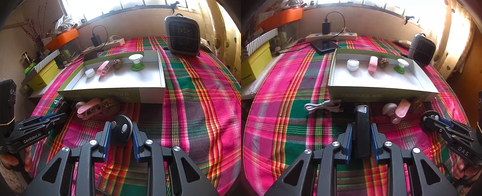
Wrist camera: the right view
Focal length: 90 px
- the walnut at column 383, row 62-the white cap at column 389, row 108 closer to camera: the white cap
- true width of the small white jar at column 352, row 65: 2.8 centimetres
